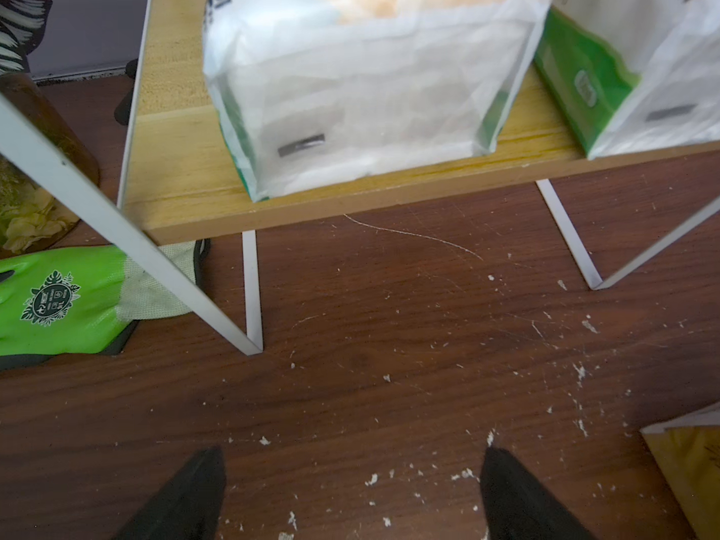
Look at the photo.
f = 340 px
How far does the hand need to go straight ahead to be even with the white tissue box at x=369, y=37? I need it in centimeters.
About 3.5 cm, forward only.
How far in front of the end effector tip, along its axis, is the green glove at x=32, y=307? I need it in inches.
Roughly 6.3 in.
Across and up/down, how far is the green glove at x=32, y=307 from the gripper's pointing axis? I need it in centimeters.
Move 24.4 cm left and 6.3 cm down.
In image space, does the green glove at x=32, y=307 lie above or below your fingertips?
The green glove at x=32, y=307 appears above the fingertips in the picture.
